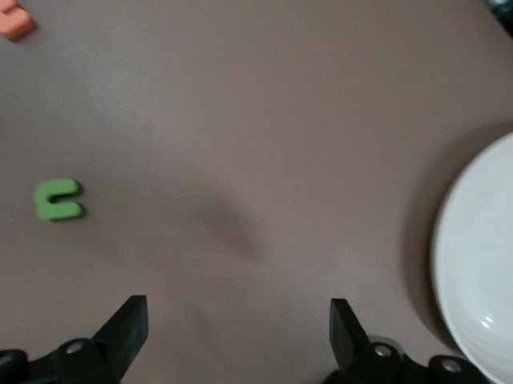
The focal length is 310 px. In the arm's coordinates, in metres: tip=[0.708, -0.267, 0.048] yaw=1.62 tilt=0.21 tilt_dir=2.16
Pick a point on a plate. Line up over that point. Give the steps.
Plate: pixel (473, 239)
Spot straight below the gripper: (230, 286)
Gap right in the image ≈ 0.193 m
Gap up in the image ≈ 0.026 m
Image right, in the arm's axes = (cos(yaw), sin(yaw)) = (cos(1.62), sin(1.62)) = (-0.049, 0.999)
Image up, in the arm's axes = (-sin(yaw), cos(yaw)) = (-0.999, -0.049)
Move = gap right · image right + gap up · image up = 0.193 · (-0.049, 0.999) + 0.026 · (-0.999, -0.049) = (-0.035, 0.192) m
New position = tip + move = (0.708, -0.267) + (-0.035, 0.192) = (0.673, -0.075) m
Distance to move = √((-0.035)² + 0.192²) = 0.195 m
Already lined up (within 0.02 m)? 0.195 ≥ 0.02, so no
